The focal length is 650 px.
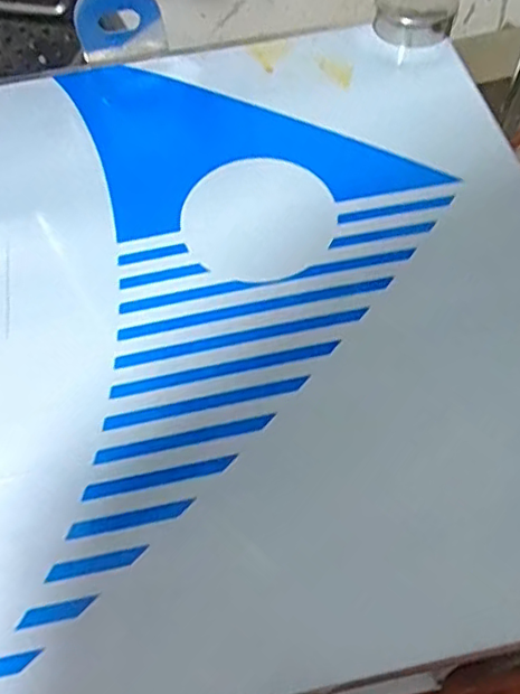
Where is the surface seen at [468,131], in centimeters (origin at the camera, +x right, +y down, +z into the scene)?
(8.7, -9.1, 27.0)

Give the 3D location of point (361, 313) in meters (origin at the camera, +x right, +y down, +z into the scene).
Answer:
(0.036, -0.012, 0.229)

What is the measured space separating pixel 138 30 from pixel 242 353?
0.599ft

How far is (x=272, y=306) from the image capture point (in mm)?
233

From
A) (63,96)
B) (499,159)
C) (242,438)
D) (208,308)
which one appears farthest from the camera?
(63,96)

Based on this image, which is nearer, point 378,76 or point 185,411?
point 185,411

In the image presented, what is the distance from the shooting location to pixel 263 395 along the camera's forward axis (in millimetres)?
215

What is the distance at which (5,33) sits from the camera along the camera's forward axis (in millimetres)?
591

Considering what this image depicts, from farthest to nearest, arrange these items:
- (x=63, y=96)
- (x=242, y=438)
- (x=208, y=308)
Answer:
(x=63, y=96) > (x=208, y=308) > (x=242, y=438)

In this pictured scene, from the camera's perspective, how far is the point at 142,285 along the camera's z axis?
24.1 centimetres

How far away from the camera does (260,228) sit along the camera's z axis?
9.82 inches

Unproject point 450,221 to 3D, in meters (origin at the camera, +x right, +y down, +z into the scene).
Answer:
(0.073, -0.048, 0.248)

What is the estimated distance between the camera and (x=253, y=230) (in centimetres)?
25.0

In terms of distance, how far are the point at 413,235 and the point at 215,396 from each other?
98 mm

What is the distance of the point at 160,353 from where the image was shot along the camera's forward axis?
0.743 feet

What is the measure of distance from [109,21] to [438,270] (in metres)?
0.193

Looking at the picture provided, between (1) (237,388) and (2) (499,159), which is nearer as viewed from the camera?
(1) (237,388)

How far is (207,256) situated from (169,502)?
0.304 ft

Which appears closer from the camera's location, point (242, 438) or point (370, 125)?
point (242, 438)

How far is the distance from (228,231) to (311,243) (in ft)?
0.106

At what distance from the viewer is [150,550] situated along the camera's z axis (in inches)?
7.60

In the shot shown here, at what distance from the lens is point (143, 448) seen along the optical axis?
211mm

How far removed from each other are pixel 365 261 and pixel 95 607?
0.479 ft
